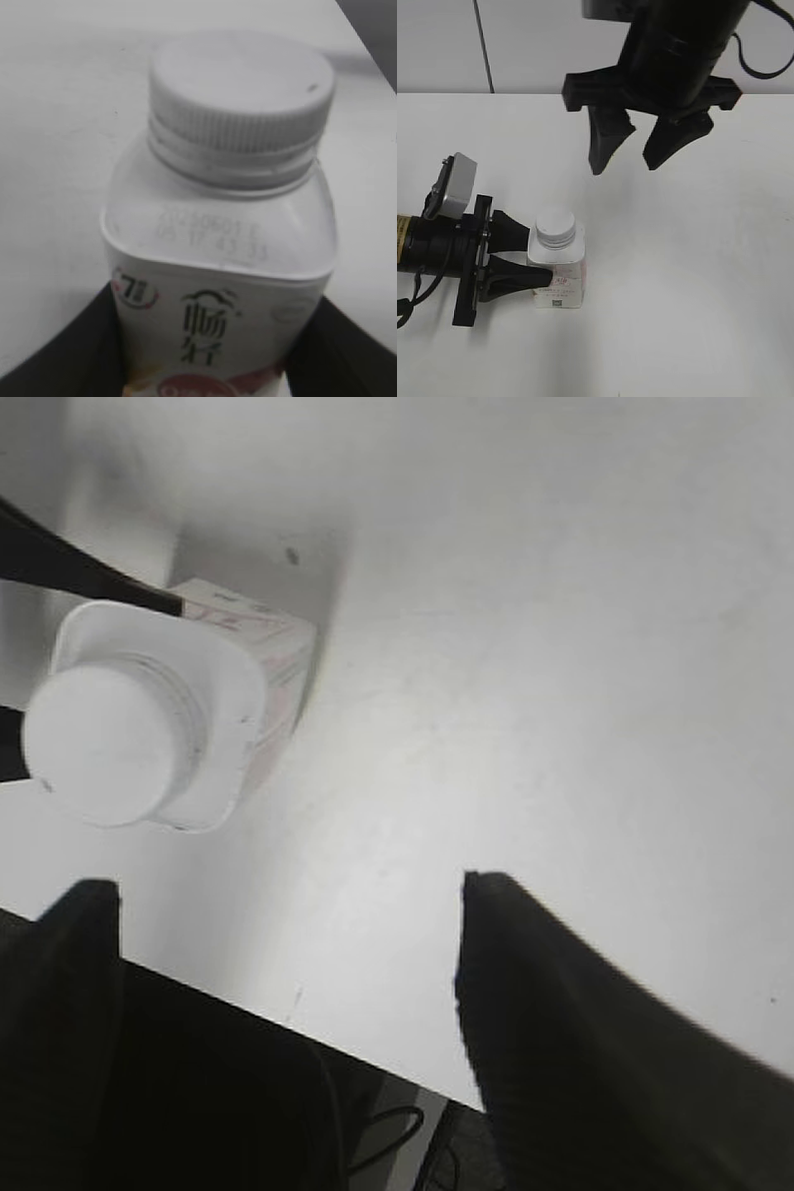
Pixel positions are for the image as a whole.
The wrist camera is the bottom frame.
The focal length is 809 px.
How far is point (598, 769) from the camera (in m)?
0.288
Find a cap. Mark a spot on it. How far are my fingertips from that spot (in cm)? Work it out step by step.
Where the fingertips would meet: at (290, 933), depth ≈ 12.1 cm
Cap: at (116, 735), depth ≈ 18.6 cm
Forward = object depth − fingertip depth = 18.6 − 12.1 = 6.5 cm
Right of the fingertips ≈ -4.1 cm
Down from the fingertips ≈ -3.2 cm
Distance = √(forward² + right² + down²) = √(6.5² + (-4.1)² + (-3.2)²) = 8.3 cm
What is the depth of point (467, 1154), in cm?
101.3
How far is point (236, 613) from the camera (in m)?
0.279
